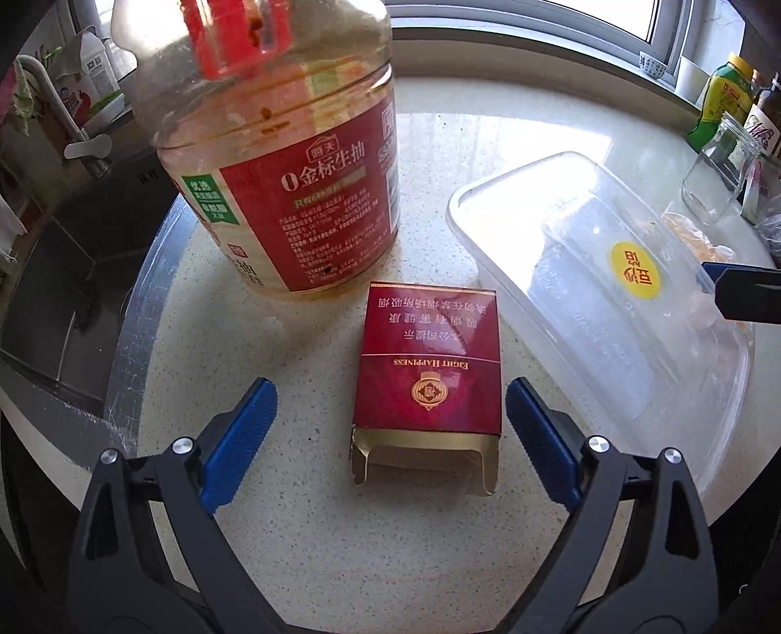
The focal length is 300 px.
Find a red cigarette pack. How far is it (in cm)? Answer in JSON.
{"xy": [428, 370], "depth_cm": 10.3}
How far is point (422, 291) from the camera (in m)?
0.12
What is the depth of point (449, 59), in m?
0.28
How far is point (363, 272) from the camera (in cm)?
16.0
